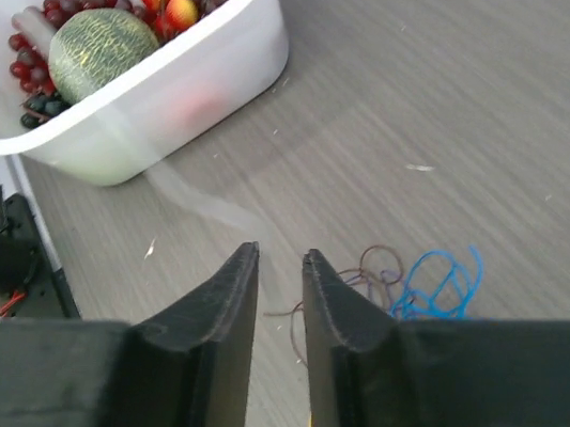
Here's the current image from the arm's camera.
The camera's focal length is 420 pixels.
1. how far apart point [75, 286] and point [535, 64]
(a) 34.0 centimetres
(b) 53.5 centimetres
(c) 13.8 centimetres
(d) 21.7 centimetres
b
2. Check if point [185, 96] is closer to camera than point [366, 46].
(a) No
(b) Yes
b
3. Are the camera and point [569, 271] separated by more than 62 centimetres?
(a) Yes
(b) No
b
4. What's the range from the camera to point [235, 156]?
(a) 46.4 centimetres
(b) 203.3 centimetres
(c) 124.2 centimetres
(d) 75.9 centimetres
a
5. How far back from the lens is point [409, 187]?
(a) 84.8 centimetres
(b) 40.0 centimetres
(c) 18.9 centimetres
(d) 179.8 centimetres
b
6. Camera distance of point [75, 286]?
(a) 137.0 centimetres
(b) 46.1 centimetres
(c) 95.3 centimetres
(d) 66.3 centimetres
b
